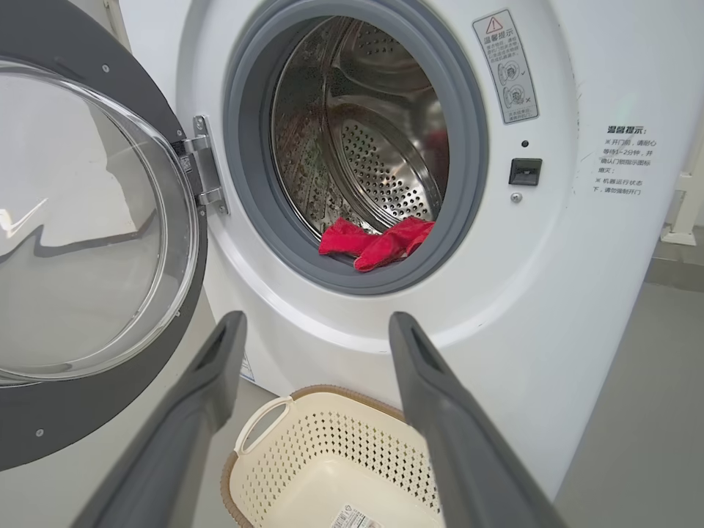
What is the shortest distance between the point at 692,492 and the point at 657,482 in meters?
0.040

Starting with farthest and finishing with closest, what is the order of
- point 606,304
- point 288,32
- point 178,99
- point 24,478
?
point 24,478 > point 178,99 > point 288,32 > point 606,304

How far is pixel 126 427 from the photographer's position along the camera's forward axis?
0.619 metres

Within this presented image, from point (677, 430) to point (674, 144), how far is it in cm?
55.7

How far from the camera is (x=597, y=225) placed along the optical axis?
29.2cm

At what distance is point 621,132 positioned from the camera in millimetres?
259

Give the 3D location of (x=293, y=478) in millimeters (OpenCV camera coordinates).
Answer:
(-86, 320, 528)

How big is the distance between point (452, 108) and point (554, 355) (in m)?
0.243

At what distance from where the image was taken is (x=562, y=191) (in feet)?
0.998

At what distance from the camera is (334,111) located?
2.308 ft

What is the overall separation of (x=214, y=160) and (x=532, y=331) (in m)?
0.440

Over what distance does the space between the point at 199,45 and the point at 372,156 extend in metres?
0.391

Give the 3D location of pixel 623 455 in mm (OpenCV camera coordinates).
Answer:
(395, 279, 561)

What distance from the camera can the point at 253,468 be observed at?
18.28 inches

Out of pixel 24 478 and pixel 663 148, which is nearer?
pixel 663 148

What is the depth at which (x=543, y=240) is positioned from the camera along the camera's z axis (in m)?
0.330

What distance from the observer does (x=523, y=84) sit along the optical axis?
28.8 cm

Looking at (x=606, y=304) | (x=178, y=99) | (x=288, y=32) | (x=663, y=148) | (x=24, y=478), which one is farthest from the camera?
(x=24, y=478)

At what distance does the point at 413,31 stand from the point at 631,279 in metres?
0.260

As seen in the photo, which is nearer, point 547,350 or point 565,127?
point 565,127

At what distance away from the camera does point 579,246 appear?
305mm

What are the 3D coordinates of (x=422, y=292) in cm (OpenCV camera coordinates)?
(7.9, 3.3, 42.5)

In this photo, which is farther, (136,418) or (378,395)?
(136,418)
